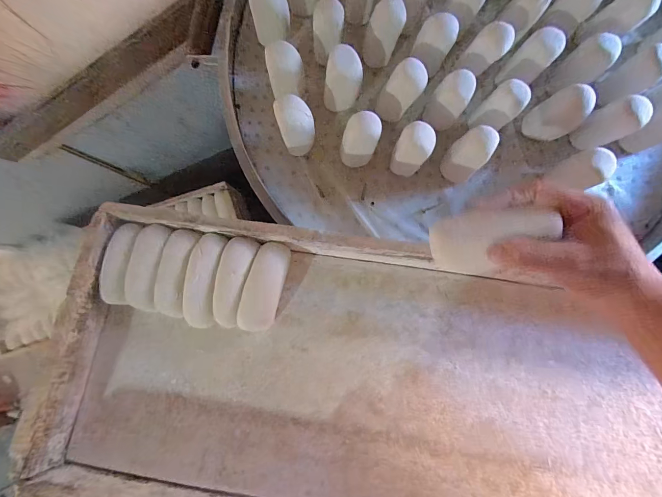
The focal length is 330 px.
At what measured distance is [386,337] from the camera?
1.216 ft

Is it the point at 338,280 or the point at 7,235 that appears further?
the point at 7,235

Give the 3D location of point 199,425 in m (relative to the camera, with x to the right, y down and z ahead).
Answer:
(-0.144, 0.194, 0.361)

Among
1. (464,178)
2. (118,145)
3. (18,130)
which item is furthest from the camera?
(118,145)

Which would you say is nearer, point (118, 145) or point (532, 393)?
point (532, 393)

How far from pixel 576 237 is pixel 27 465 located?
526 millimetres

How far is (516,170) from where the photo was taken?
471 mm

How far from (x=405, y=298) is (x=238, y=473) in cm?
25.6

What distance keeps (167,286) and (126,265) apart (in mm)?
51

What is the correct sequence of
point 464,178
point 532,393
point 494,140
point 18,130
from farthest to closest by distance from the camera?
point 18,130, point 464,178, point 494,140, point 532,393

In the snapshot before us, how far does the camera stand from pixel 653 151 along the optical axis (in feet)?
1.485

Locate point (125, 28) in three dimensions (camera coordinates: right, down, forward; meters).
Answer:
(-0.331, -0.353, 0.529)

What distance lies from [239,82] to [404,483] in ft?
1.765

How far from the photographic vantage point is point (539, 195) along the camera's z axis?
261 millimetres

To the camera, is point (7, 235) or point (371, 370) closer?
point (371, 370)

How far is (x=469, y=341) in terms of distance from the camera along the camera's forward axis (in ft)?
1.198

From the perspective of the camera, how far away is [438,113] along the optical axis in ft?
1.396

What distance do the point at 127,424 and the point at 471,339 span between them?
0.394 metres

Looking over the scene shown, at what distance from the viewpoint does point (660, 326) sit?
0.237m

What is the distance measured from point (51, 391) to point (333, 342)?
286 mm

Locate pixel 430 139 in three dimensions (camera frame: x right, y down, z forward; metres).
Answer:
(0.119, -0.131, 0.393)

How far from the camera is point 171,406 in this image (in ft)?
1.205

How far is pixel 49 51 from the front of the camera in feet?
1.574
